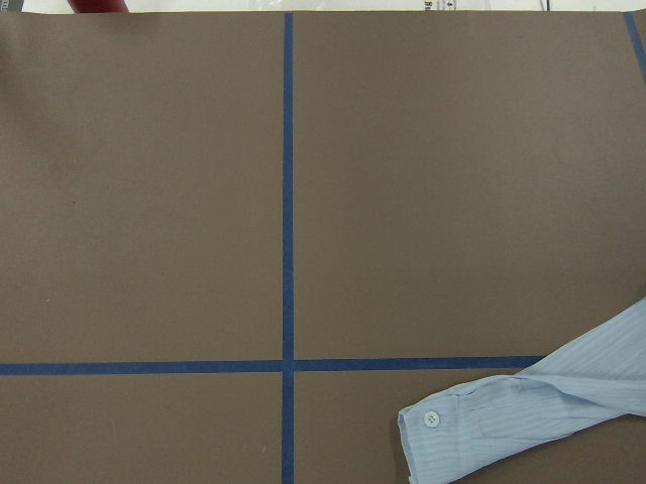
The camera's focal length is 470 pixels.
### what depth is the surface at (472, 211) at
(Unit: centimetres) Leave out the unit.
44.4

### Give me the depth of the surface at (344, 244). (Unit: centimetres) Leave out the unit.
43.1

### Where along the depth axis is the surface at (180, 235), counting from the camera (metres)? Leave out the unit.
0.431

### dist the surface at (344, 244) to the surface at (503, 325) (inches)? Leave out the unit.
6.2

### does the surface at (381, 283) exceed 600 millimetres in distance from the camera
nope

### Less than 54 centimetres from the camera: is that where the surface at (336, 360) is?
yep

